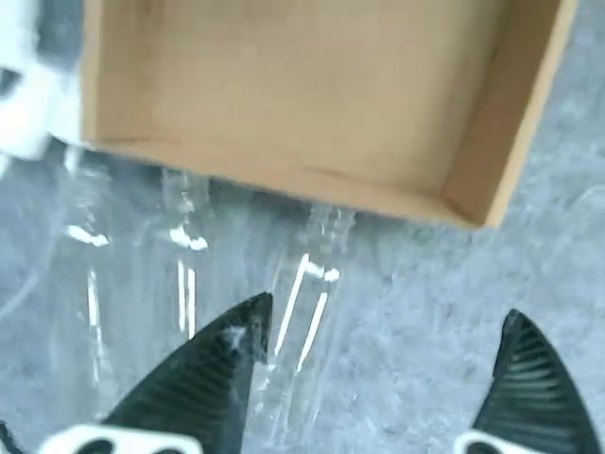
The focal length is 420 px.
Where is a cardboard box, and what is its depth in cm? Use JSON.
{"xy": [398, 108], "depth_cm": 18.3}
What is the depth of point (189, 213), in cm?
20.0
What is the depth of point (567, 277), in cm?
20.3
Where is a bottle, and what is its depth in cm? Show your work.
Position in the image: (175, 283)
Opposite edges: (138, 272), (212, 271)
Apparent span = √((212 − 138)² + (272 − 271)²) = 74 px
Real span ≈ 3.6 cm
Distance from the camera = focal length × real span / apparent span = 420 × 3.6 / 74 = 20.4 cm
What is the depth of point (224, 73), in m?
0.181
